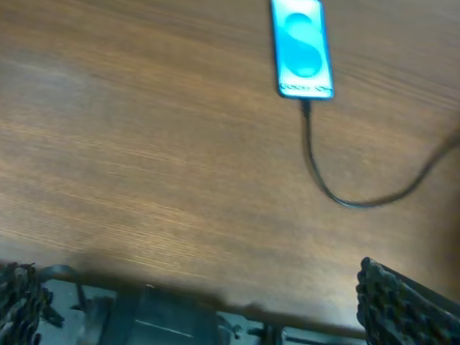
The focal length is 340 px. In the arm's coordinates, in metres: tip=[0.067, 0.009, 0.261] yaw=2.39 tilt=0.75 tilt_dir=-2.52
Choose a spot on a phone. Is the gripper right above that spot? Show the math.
Phone: pixel (304, 79)
Spot straight below the gripper: (154, 264)
Error right in the picture ~ 0.183 m
Error up in the picture ~ 0.235 m
Picture right, in the arm's axes = (cos(yaw), sin(yaw)) = (cos(2.39), sin(2.39)) = (-0.731, 0.683)
Picture up, in the arm's axes = (-sin(yaw), cos(yaw)) = (-0.683, -0.731)
Move = error right * picture right + error up * picture up = 0.183 * (-0.731, 0.683) + 0.235 * (-0.683, -0.731) = (-0.294, -0.047) m
New position = tip + move = (0.067, 0.009) + (-0.294, -0.047) = (-0.227, -0.038) m
Distance to move = sqrt((-0.294)**2 + (-0.047)**2) = 0.298 m
Lined up (within 0.02 m)? 0.298 >= 0.02, so no
